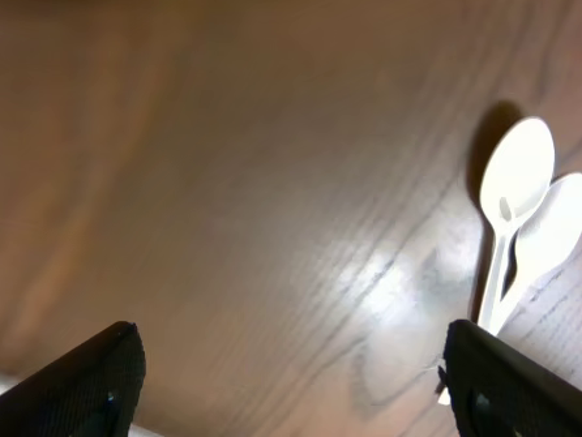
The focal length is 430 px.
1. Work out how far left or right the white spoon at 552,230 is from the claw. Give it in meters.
right by 0.155 m
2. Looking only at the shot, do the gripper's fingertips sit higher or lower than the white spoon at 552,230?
lower
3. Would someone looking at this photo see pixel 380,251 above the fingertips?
yes
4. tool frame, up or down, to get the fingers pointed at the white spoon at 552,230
down
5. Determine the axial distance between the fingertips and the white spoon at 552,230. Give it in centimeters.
14.5 cm
